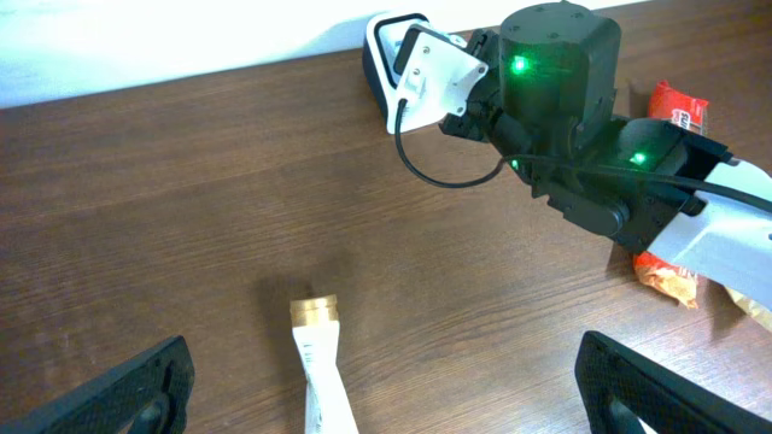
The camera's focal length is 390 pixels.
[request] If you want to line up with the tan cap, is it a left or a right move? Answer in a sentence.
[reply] From the hand's current position, the tan cap is to the left.
